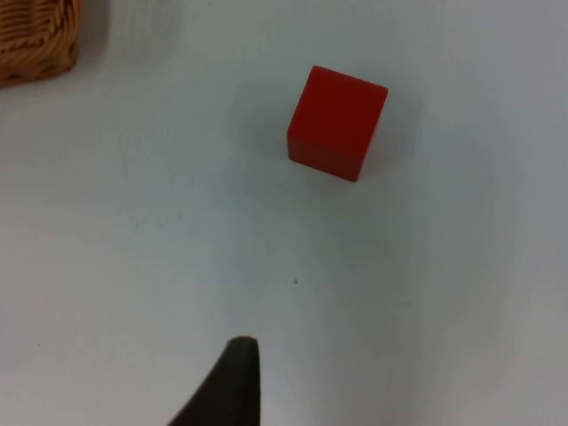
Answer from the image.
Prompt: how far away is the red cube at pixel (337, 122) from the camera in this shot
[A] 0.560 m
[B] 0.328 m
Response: [B]

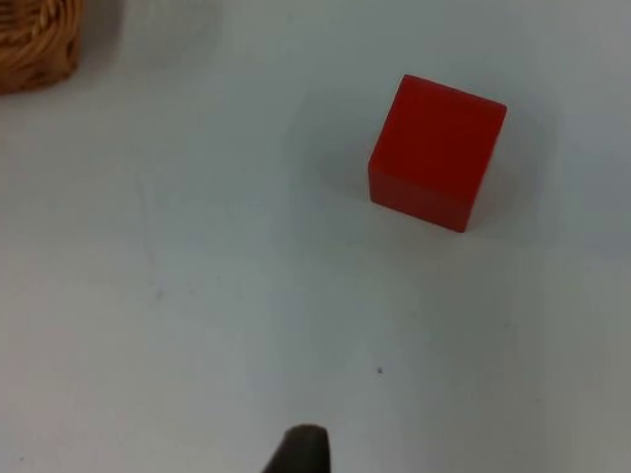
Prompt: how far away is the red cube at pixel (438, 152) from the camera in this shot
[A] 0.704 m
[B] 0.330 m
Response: [B]

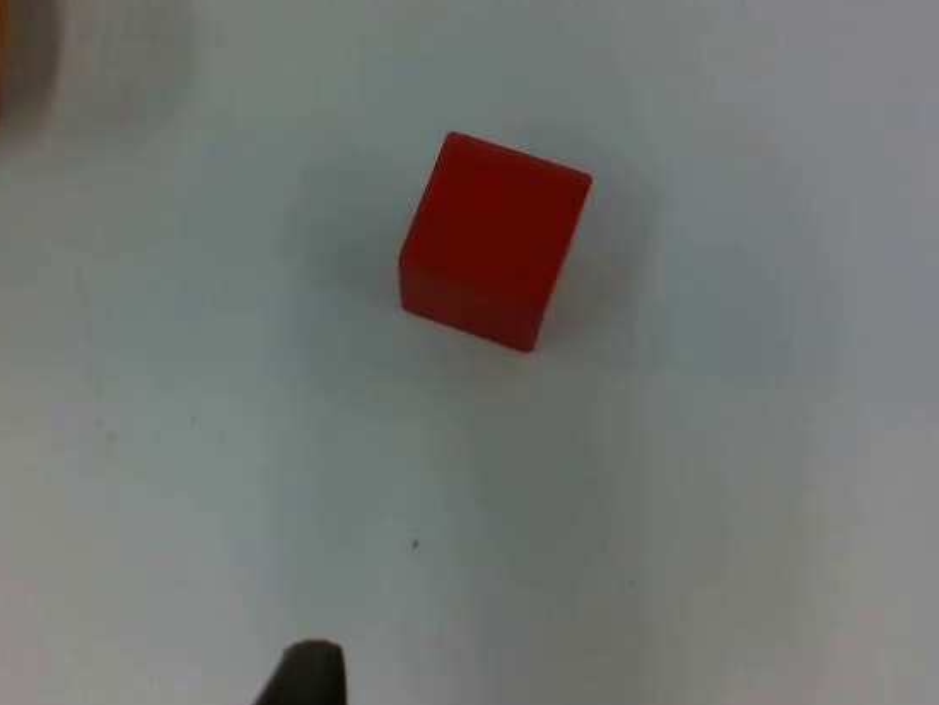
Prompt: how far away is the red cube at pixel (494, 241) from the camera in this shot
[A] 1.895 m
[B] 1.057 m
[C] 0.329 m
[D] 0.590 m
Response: [C]

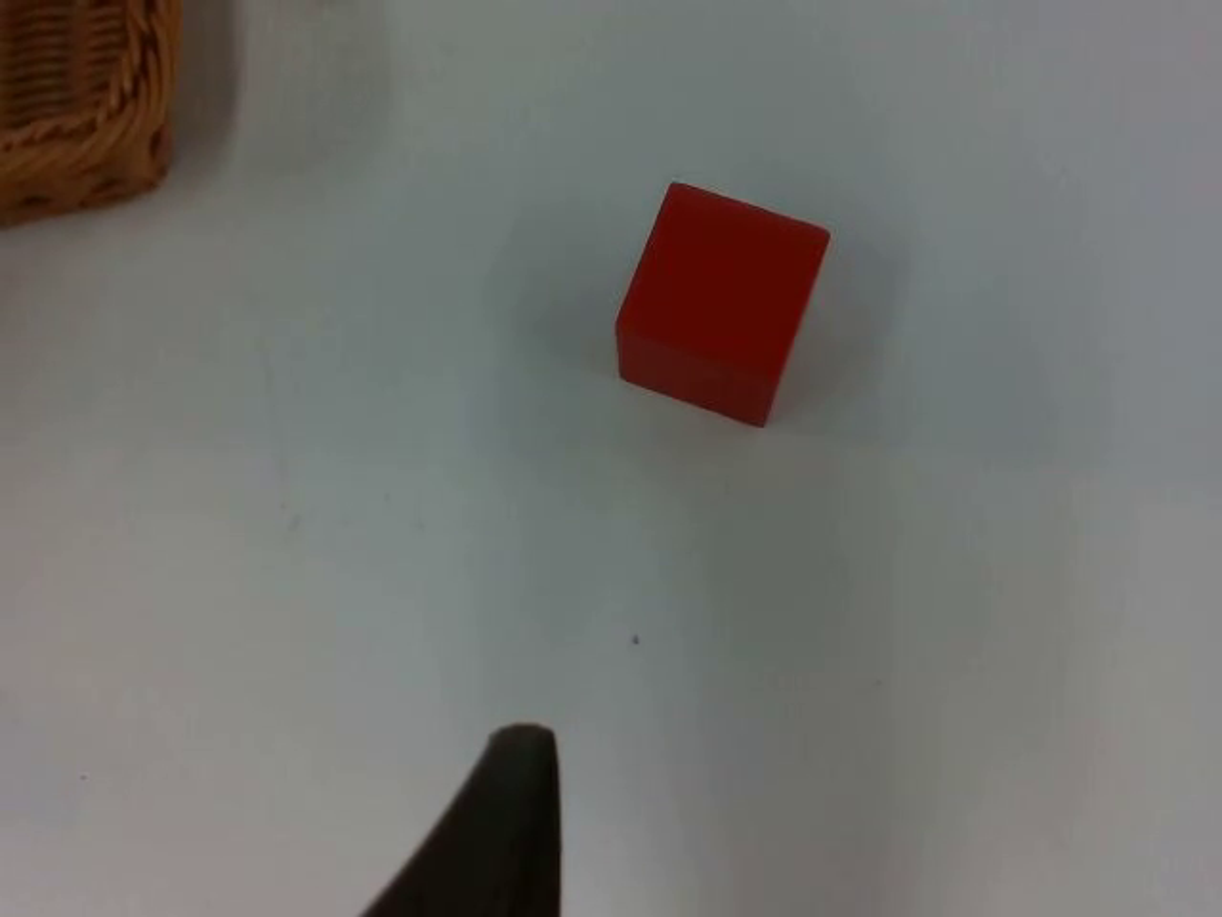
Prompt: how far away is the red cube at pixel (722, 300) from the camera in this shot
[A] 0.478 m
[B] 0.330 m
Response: [B]

